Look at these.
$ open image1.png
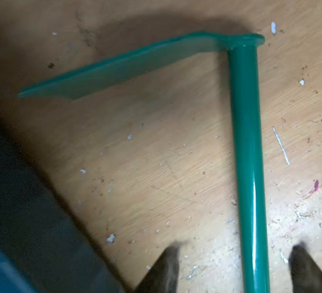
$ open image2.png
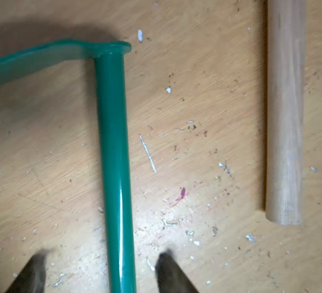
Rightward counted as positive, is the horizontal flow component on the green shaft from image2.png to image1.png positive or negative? positive
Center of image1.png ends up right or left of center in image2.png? left
